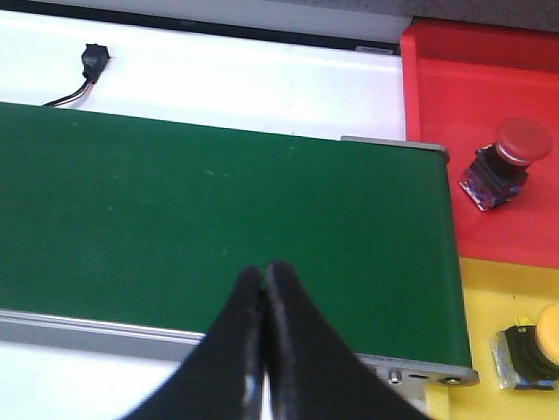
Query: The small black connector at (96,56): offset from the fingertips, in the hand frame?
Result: Left 15.6 cm; up 0.9 cm; forward 37.3 cm
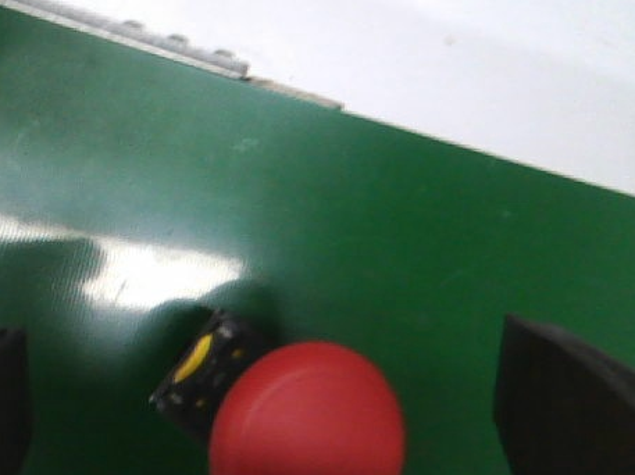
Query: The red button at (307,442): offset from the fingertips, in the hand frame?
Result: Right 0.9 cm; down 1.3 cm; forward 0.8 cm
